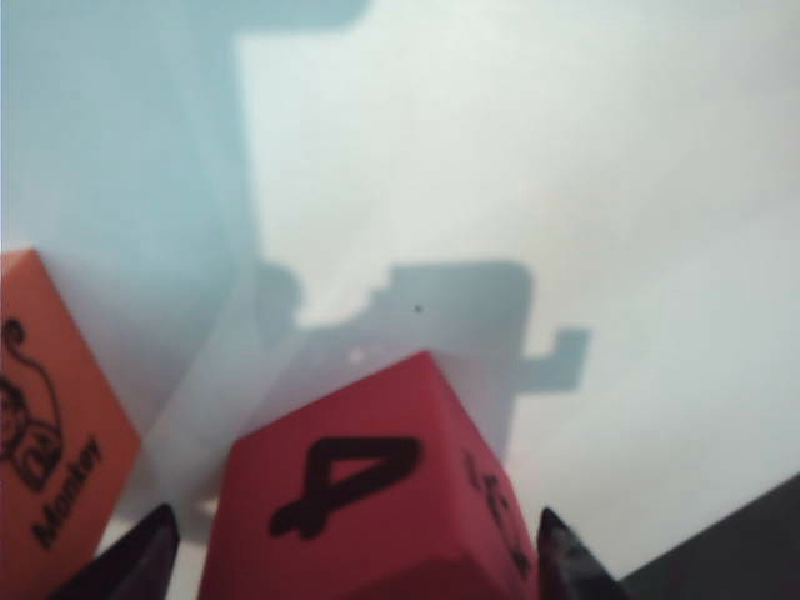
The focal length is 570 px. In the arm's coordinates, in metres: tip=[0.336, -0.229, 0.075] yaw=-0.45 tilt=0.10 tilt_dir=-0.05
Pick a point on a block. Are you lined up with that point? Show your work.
Block: pixel (373, 494)
Spot straight below the gripper: (355, 528)
Error right in the picture ≈ 0.003 m
Error up in the picture ≈ 0.001 m
Picture right, in the arm's axes = (cos(yaw), sin(yaw)) = (cos(-0.45), sin(-0.45)) = (0.900, -0.435)
Picture up, in the arm's axes = (-sin(yaw), cos(yaw)) = (0.435, 0.900)
Move = error right * picture right + error up * picture up = 0.003 * (0.900, -0.435) + 0.001 * (0.435, 0.900) = (0.003, 0.000) m
Goal = tip + move = (0.336, -0.229) + (0.003, 0.000) = (0.339, -0.229) m
Distance to move = sqrt(0.003^2 + 0.000^2) = 0.003 m
Lined up (within 0.02 m)? 0.003 < 0.02, so yes
